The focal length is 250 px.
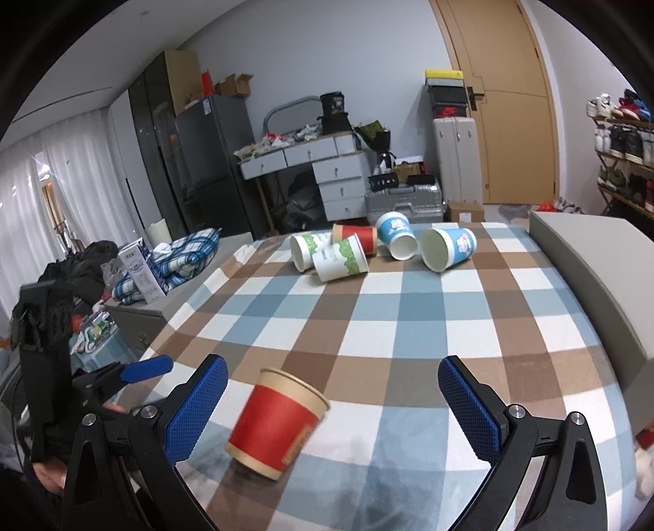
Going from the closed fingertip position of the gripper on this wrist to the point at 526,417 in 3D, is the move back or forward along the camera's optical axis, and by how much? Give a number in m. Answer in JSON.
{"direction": "back", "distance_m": 0.073}

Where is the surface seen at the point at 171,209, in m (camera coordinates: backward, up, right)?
(-2.262, 0.814, -1.790)

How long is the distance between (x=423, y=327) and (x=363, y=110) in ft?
6.584

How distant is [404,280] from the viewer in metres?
0.389

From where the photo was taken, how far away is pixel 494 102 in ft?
4.236

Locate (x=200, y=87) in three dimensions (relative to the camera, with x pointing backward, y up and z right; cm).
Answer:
(-161.8, 189.0, -128.6)

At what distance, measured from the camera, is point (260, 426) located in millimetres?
161

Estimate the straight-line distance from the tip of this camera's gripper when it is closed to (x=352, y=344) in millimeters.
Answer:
171

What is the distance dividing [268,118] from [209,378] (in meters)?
2.391

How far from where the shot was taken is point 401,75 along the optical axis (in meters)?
1.414

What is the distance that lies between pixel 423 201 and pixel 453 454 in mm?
1395

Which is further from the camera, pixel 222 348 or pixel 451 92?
pixel 451 92

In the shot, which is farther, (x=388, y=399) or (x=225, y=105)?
(x=225, y=105)

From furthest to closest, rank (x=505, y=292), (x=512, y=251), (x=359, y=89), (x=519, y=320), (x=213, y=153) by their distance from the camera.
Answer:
(x=213, y=153)
(x=359, y=89)
(x=512, y=251)
(x=505, y=292)
(x=519, y=320)

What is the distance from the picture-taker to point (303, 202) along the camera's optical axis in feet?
6.312

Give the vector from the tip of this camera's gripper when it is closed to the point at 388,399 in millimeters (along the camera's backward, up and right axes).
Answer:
(-91, -75, 51)

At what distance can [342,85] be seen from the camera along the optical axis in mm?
1582

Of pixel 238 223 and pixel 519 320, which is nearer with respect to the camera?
pixel 519 320

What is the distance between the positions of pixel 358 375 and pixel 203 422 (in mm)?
198

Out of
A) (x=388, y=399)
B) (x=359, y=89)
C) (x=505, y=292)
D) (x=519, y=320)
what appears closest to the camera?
(x=388, y=399)

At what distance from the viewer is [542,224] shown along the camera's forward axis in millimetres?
358

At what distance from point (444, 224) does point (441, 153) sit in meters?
1.111

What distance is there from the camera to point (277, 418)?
16.7 centimetres

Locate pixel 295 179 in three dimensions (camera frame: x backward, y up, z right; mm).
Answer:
(-2087, 917, -341)

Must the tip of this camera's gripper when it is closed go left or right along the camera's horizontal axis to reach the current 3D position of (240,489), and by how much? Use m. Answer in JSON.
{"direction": "left", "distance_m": 0.085}

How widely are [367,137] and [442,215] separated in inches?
31.56

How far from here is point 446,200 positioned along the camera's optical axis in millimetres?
1479
